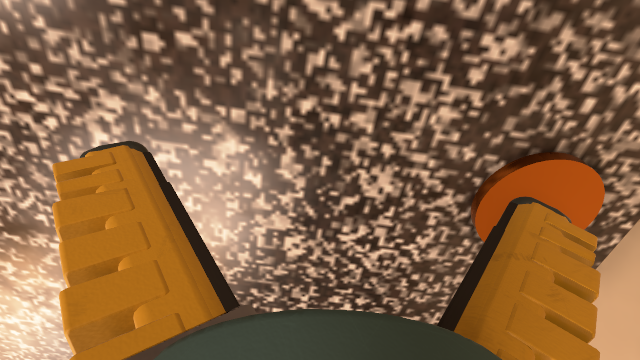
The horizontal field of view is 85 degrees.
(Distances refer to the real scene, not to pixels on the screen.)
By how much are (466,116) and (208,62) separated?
13.2cm

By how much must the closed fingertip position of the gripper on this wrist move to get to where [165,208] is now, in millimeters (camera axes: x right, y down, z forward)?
(-40, -3, -35)

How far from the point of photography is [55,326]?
0.295 meters

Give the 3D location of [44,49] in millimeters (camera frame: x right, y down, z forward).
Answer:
(-131, -62, 166)

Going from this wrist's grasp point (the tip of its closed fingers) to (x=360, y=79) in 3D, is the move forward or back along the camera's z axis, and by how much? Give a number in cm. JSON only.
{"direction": "forward", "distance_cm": 5.2}

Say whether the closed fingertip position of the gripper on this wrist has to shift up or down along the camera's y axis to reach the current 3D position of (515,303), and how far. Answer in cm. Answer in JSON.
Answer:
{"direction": "down", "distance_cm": 1.6}

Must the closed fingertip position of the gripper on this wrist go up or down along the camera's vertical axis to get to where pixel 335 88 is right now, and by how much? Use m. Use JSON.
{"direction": "up", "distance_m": 0.055}

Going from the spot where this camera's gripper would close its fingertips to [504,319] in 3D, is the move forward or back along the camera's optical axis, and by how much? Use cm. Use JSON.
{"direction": "back", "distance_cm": 4.9}

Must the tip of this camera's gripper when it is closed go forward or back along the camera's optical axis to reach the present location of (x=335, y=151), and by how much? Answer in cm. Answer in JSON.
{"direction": "forward", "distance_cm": 7.5}

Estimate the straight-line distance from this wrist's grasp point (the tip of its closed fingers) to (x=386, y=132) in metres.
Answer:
0.083

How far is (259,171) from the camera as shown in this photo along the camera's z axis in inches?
7.95

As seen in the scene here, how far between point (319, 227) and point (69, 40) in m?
0.164

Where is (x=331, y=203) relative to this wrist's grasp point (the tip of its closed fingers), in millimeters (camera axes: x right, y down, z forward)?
(4, 5, 96)

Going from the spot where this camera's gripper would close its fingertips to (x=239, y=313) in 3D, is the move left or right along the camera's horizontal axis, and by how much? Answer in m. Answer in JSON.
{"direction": "left", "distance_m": 0.017}

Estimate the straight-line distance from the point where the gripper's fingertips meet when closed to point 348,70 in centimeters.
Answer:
8.1

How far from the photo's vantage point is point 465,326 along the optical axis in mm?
68

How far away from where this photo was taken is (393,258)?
23.9 centimetres

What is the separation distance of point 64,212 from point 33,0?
0.453 ft

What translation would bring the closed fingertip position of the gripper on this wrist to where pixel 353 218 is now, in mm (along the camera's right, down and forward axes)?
(18, 15, 102)

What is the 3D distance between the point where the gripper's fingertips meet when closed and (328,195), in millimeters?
92
